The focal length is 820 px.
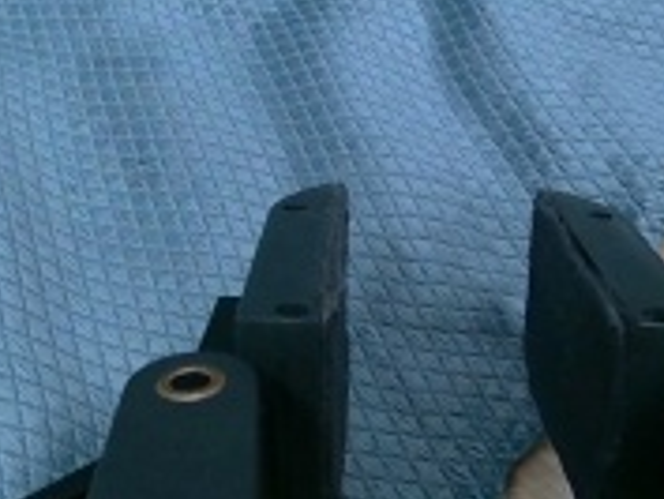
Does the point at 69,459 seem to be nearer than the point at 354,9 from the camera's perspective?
Yes

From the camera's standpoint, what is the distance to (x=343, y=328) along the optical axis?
0.083 meters

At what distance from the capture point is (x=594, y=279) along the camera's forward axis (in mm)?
77

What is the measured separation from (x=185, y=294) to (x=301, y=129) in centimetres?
3.8

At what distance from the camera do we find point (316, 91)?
131mm

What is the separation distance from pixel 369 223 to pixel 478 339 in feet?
0.098

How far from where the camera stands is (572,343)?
0.080 meters

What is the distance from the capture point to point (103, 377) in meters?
0.097

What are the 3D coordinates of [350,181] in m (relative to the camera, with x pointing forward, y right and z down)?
(0.123, 0.003, -0.010)

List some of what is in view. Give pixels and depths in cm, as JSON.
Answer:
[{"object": "cloth", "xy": [50, 65], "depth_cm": 13.5}]

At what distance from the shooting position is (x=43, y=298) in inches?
4.50

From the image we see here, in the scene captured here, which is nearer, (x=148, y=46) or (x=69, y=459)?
(x=69, y=459)

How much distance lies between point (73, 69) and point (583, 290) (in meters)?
0.094

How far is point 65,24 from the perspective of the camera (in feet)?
0.457

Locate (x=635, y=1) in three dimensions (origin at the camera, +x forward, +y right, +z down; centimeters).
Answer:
(14.2, 5.4, -4.4)

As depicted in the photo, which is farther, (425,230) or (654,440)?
(425,230)

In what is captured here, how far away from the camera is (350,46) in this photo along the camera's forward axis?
135mm

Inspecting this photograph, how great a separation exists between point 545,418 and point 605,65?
71 millimetres
